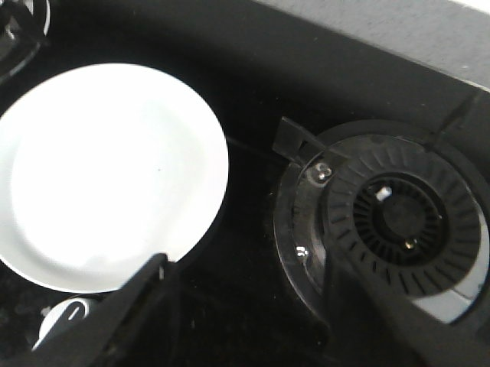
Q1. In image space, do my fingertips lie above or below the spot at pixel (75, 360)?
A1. Above.

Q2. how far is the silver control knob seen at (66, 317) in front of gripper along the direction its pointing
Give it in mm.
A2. 83 millimeters.

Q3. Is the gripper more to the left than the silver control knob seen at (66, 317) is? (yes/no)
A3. No.

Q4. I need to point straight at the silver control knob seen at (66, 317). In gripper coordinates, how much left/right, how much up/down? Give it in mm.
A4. 108 millimeters left / 88 millimeters down.

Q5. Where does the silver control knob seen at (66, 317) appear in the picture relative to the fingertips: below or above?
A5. Below.

